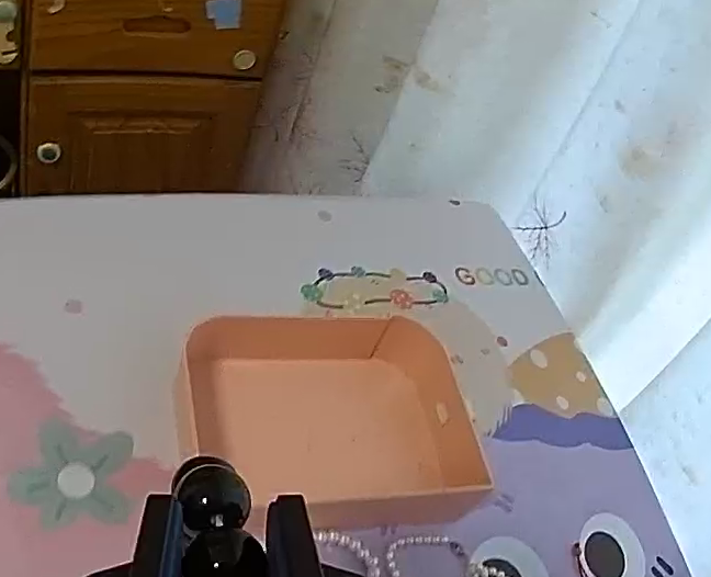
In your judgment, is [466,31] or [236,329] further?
[466,31]

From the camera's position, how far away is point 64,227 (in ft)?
1.56

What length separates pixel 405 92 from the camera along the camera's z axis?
0.65 metres

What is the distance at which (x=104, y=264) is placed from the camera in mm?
463

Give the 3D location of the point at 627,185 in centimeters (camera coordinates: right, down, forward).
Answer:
(22.4, -8.5, 51.7)

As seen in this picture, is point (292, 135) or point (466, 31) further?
point (292, 135)

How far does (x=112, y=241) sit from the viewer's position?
1.576 ft

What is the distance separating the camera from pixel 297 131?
0.90m

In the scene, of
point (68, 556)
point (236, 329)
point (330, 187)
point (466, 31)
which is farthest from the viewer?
point (330, 187)

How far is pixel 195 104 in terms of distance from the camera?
922 millimetres

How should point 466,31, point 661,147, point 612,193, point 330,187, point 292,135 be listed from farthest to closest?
point 292,135 > point 330,187 > point 466,31 > point 612,193 > point 661,147

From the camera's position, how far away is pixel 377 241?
1.919ft

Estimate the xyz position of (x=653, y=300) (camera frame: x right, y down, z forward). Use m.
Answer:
(0.246, 0.005, 0.517)

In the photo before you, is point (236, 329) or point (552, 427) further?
point (552, 427)

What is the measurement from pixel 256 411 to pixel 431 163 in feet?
1.16

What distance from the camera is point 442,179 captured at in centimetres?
68.7

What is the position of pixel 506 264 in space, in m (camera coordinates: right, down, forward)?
(0.143, -0.023, 0.630)

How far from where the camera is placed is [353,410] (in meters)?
0.45

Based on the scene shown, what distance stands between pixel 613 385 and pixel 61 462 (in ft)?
1.46

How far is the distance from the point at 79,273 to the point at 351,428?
0.22 m

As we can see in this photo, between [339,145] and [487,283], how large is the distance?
0.29 metres

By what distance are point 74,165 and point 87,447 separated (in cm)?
66.1

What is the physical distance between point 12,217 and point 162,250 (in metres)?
0.12
